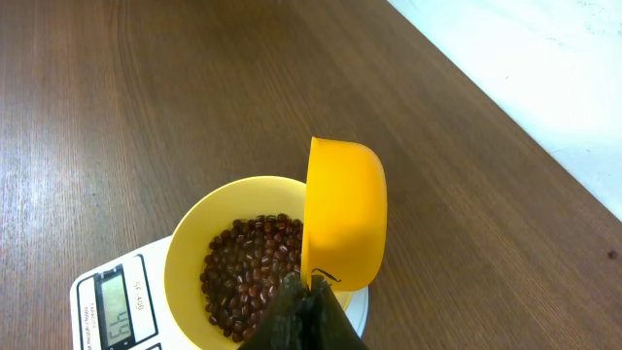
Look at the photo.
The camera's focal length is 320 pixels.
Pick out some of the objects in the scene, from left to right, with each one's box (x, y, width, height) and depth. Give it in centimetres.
- white digital kitchen scale: [70, 236, 298, 114]; 24.2 cm
- yellow bowl: [164, 176, 142, 174]; 23.8 cm

